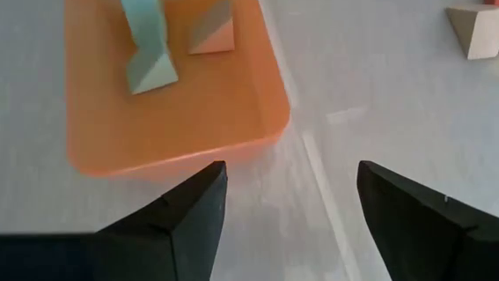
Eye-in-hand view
Operator: The light-blue block at (146, 33): how far above or below the gripper axis, as the wrist camera sees it?
A: down 1.8 in
B: up 1.8 in
Robot: B
Operator: Does reaching the tan-and-orange block at (211, 24) mean moving the hand left or right?
A: right
B: left
Robot: B
Operator: vertical distance from gripper axis to the tan-and-orange block at (211, 24) (end-effector frame)?
A: down 2.1 in
B: up 2.1 in
Robot: B
Operator: Exercise: find the lateral displacement from the fingertips to the light-blue block at (146, 33).
A: left 4.4 in
B: right 4.4 in
Robot: A
Operator: Is the tan-and-orange block at (211, 24) beyond where the jaws end up after a 10 in advance along their pointing direction?
A: Yes
B: No
Robot: B
Operator: What distance along the pointing axis separates the jaws from the light-blue block at (146, 33)?
A: 4.2 in
B: 9.9 in
C: 6.5 in
Robot: C
